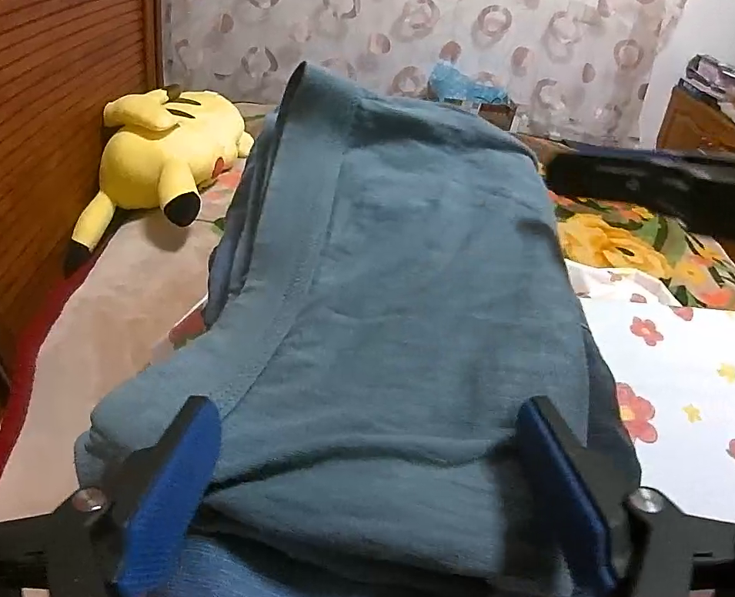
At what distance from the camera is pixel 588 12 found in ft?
5.067

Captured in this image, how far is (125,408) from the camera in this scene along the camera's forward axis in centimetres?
10.3

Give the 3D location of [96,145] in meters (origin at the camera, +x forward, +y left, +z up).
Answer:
(0.740, 0.499, 0.280)

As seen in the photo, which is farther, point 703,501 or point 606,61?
point 606,61

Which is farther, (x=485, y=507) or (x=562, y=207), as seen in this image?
(x=562, y=207)

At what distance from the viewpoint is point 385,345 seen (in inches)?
5.20

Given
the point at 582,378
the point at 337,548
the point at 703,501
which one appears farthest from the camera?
the point at 703,501

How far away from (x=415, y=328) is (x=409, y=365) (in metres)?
0.014

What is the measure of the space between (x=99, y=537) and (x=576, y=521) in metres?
0.085

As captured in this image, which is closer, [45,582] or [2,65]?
[45,582]

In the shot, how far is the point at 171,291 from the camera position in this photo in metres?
0.613

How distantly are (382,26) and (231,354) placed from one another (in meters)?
1.871

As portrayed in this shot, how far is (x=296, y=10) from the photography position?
1.617m

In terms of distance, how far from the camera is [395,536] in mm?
88

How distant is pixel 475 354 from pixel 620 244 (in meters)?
1.021

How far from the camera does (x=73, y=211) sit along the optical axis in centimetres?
68.9

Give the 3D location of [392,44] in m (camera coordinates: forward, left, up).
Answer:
(1.695, -0.102, 1.008)

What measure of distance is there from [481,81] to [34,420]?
6.201ft

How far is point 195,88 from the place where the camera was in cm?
182.1

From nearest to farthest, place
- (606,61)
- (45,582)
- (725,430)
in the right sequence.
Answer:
(45,582), (725,430), (606,61)

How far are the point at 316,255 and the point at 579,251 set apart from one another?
901 mm

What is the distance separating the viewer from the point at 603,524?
2.66 inches

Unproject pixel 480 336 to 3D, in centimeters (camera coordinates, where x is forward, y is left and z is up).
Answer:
(13.4, -3.3, -1.1)
